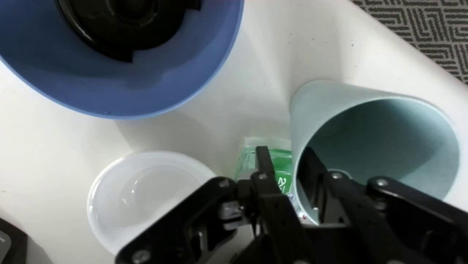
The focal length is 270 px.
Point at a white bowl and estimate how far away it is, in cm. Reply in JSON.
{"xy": [147, 182], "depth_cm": 27.8}
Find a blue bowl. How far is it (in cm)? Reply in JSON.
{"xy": [108, 88], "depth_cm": 21.7}
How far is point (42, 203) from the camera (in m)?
0.287
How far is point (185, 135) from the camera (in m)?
0.268
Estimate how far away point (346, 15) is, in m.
0.238
